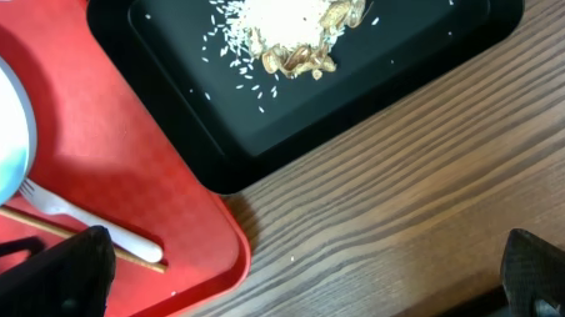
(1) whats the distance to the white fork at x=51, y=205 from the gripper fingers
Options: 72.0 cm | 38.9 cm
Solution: 38.9 cm
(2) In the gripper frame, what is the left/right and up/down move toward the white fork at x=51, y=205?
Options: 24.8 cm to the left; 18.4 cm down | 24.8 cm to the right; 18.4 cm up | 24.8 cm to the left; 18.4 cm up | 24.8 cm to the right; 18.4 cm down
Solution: 24.8 cm to the left; 18.4 cm down
